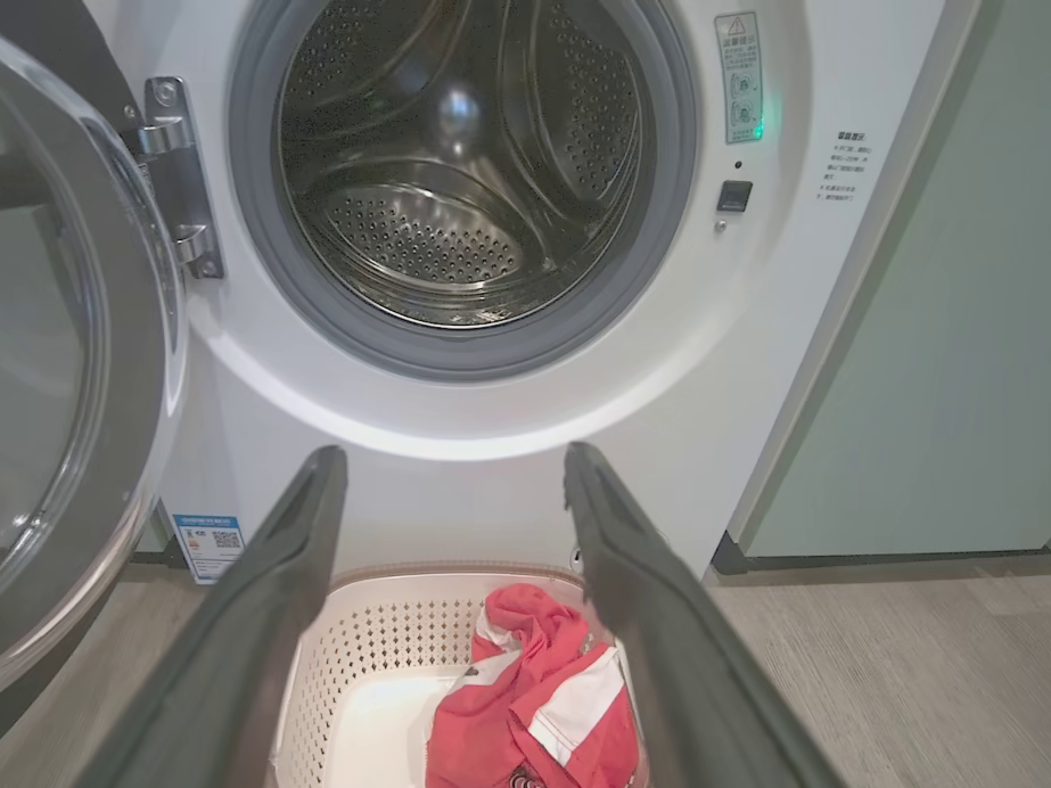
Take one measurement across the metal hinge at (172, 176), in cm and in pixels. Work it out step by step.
Physical size ≈ 14.1 cm
Opposite edges: (151, 78), (195, 277)
Apparent size = sqrt((195 - 151)^2 + (277 - 78)^2) = 204 px
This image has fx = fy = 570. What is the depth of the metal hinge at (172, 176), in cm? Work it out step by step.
Depth = focal length * physical size / apparent size = 570 * 14.1 / 204 = 39.4 cm
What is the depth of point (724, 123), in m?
0.39
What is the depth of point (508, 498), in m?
0.58
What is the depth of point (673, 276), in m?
0.46
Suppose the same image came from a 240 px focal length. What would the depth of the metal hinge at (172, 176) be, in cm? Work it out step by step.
Depth = focal length * physical size / apparent size = 240 * 14.1 / 204 = 16.6 cm
